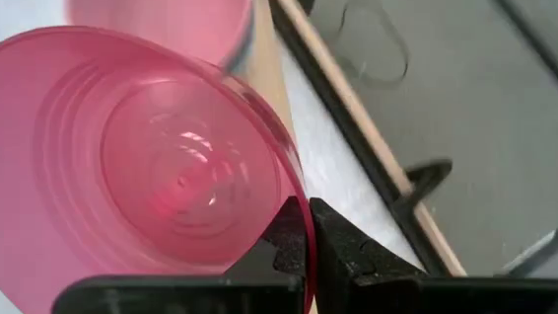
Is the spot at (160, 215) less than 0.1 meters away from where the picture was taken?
no
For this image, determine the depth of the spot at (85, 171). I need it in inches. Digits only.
5.6
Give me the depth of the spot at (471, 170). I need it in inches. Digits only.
51.8
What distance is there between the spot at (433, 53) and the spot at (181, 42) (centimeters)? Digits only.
141.5
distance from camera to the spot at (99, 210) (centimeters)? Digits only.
14.6
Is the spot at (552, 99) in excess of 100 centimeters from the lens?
yes
